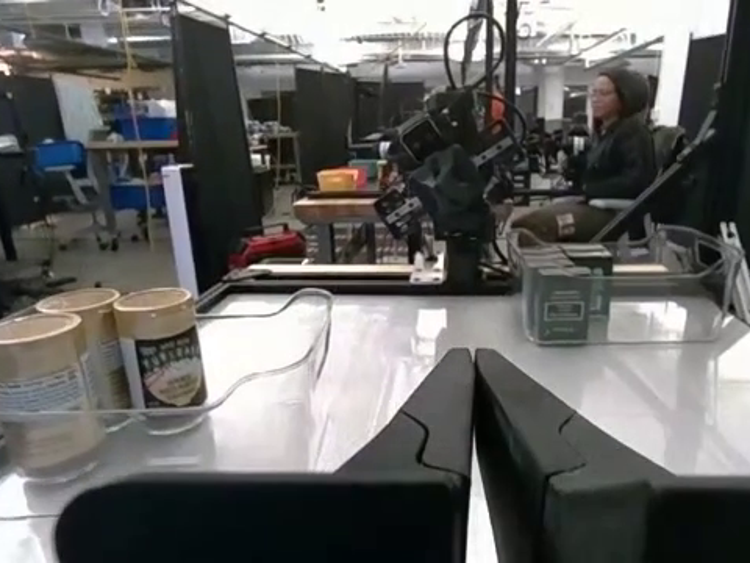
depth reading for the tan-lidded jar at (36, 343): 13.3 inches.
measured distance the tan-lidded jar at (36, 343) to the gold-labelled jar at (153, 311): 3.0 inches.
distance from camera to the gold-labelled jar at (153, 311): 15.5 inches.
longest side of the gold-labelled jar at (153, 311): 3.9 inches.
